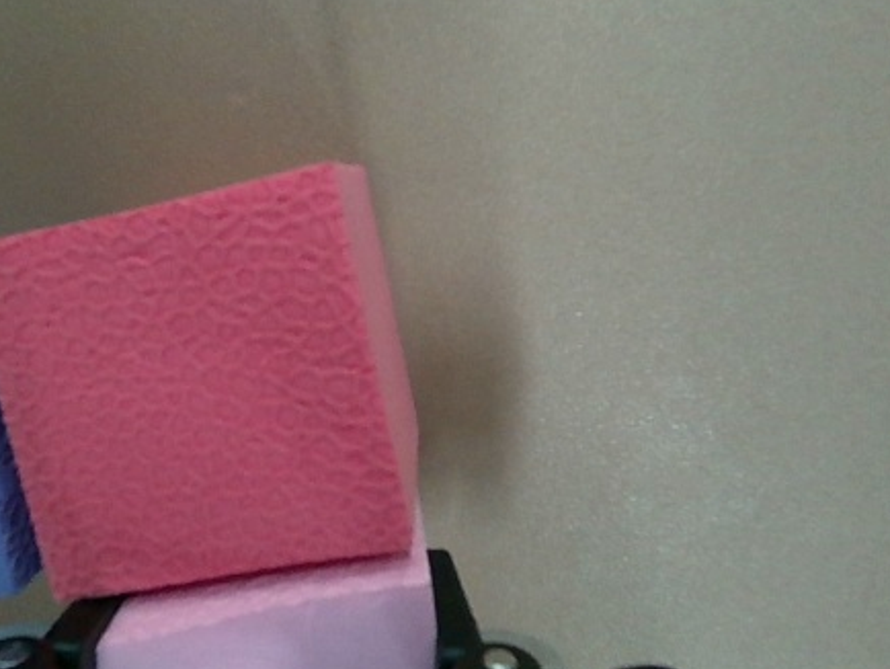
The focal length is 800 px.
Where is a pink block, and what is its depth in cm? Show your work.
Pixel: (195, 356)
Edge pixels: (160, 205), (238, 573)
Span in the image = sqrt((238 - 160)^2 + (573 - 205)^2) = 376 px
Actual span: about 5.7 cm
Distance from the camera = focal length * actual span / span in the image = 800 * 5.7 / 376 = 12.1 cm
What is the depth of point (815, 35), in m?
0.15
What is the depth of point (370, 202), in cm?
16.3
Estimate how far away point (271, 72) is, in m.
0.17
